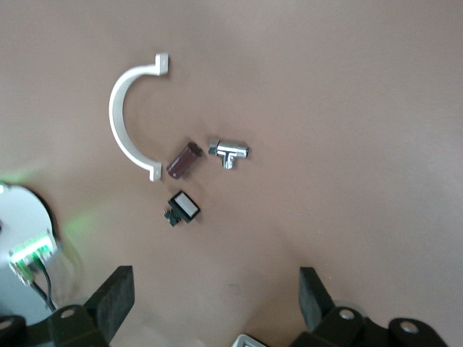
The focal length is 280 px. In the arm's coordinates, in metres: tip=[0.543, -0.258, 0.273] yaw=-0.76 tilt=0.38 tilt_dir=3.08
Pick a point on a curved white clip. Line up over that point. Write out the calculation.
Curved white clip: pixel (160, 69)
Going straight down, the gripper lands at: (280, 161)
Gap right in the picture ~ -0.173 m
Gap up in the picture ~ 0.131 m
Picture right, in the arm's axes = (cos(yaw), sin(yaw)) = (cos(-0.76), sin(-0.76)) = (0.725, -0.689)
Picture up, in the arm's axes = (-sin(yaw), cos(yaw)) = (0.689, 0.725)
Move = gap right * picture right + gap up * picture up = -0.173 * (0.725, -0.689) + 0.131 * (0.689, 0.725) = (-0.035, 0.214) m
Goal = tip + move = (0.543, -0.258) + (-0.035, 0.214) = (0.508, -0.044) m
Length of the move = sqrt((-0.035)**2 + 0.214**2) = 0.217 m
Already lined up (within 0.02 m)? 0.217 >= 0.02, so no
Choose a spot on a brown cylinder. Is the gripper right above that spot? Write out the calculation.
Brown cylinder: pixel (192, 152)
Going straight down, the gripper lands at: (280, 161)
Gap right in the picture ~ -0.131 m
Gap up in the picture ~ 0.011 m
Picture right, in the arm's axes = (cos(yaw), sin(yaw)) = (cos(-0.76), sin(-0.76)) = (0.725, -0.689)
Picture up, in the arm's axes = (-sin(yaw), cos(yaw)) = (0.689, 0.725)
Move = gap right * picture right + gap up * picture up = -0.131 * (0.725, -0.689) + 0.011 * (0.689, 0.725) = (-0.087, 0.098) m
Goal = tip + move = (0.543, -0.258) + (-0.087, 0.098) = (0.456, -0.160) m
Length of the move = sqrt((-0.087)**2 + 0.098**2) = 0.131 m
Lined up (within 0.02 m)? 0.131 >= 0.02, so no
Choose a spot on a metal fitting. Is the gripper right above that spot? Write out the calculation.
Metal fitting: pixel (230, 151)
Going straight down, the gripper lands at: (280, 161)
Gap right in the picture ~ -0.070 m
Gap up in the picture ~ 0.016 m
Picture right, in the arm's axes = (cos(yaw), sin(yaw)) = (cos(-0.76), sin(-0.76)) = (0.725, -0.689)
Picture up, in the arm's axes = (-sin(yaw), cos(yaw)) = (0.689, 0.725)
Move = gap right * picture right + gap up * picture up = -0.070 * (0.725, -0.689) + 0.016 * (0.689, 0.725) = (-0.040, 0.060) m
Goal = tip + move = (0.543, -0.258) + (-0.040, 0.060) = (0.503, -0.198) m
Length of the move = sqrt((-0.040)**2 + 0.060**2) = 0.072 m
Lined up (within 0.02 m)? 0.072 >= 0.02, so no
